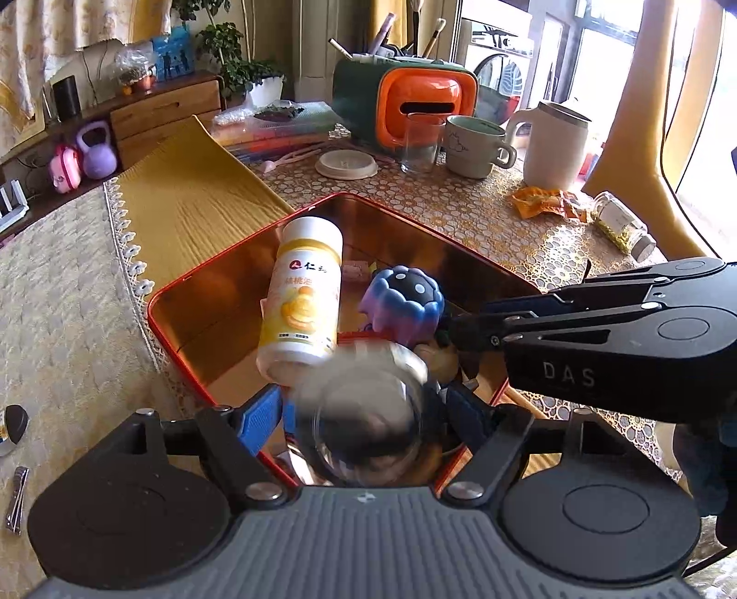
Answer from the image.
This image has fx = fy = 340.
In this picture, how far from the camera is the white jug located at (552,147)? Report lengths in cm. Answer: Roughly 38.6cm.
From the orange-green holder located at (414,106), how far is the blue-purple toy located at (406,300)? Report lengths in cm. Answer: Roughly 35.7cm.
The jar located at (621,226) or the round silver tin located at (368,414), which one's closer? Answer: The round silver tin.
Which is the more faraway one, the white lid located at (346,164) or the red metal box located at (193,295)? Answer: The white lid.
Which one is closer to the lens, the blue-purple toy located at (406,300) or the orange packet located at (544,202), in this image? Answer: The blue-purple toy.
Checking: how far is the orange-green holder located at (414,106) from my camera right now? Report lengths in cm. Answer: Roughly 42.2cm.
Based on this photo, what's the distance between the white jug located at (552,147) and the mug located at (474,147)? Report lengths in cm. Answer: Roughly 11.4cm.
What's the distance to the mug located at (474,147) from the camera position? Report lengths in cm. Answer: Roughly 40.9cm.
